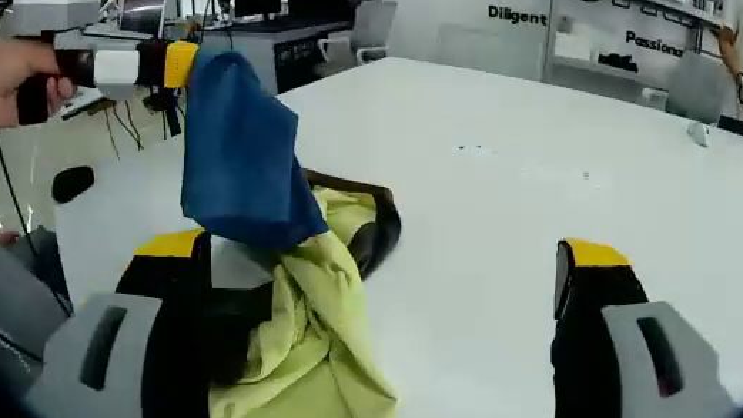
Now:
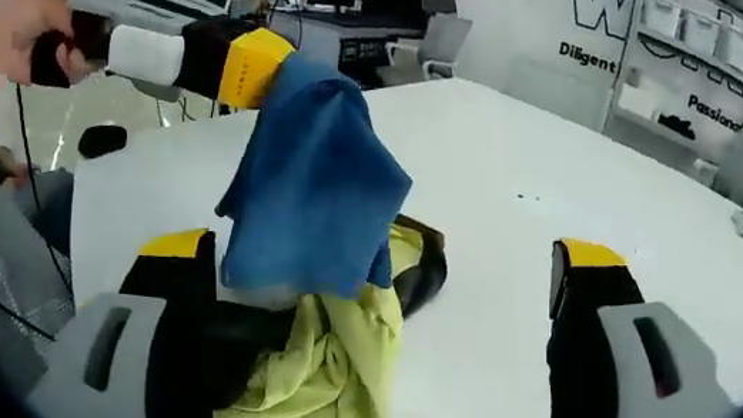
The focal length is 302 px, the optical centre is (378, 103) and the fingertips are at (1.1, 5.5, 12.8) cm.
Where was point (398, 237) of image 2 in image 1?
[353, 202]
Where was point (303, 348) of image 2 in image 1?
[285, 312]
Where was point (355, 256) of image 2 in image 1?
[276, 201]
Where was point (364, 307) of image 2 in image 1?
[319, 262]
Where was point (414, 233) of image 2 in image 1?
[366, 196]
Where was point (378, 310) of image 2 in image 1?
[330, 259]
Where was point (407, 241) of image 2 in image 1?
[361, 205]
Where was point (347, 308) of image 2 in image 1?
[304, 267]
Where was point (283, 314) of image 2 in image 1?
[263, 287]
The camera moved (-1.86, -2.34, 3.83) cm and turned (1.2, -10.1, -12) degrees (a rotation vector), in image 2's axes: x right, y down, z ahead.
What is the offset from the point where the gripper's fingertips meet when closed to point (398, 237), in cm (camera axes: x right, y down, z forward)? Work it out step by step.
Match in image 1: (353, 202)
Lens distortion: too large to triangulate
Depth ≈ 31.8 cm
Right of the camera ≈ 2.3 cm
Down from the camera ≈ 15.2 cm
Offset = (right, down, depth) − fingertips = (2.3, 15.2, 31.8) − (1.1, 5.5, 12.8) = (1.2, 9.7, 19.0) cm
Is that point where the fingertips would close? no
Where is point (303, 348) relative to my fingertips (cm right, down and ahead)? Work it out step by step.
Match in image 1: (285, 312)
Lens distortion: too large to triangulate
Depth ≈ 15.6 cm
Right of the camera ≈ -5.4 cm
Down from the camera ≈ 17.4 cm
Offset = (right, down, depth) − fingertips = (-5.4, 17.4, 15.6) − (1.1, 5.5, 12.8) = (-6.5, 11.9, 2.8) cm
Is that point where the fingertips would close? no
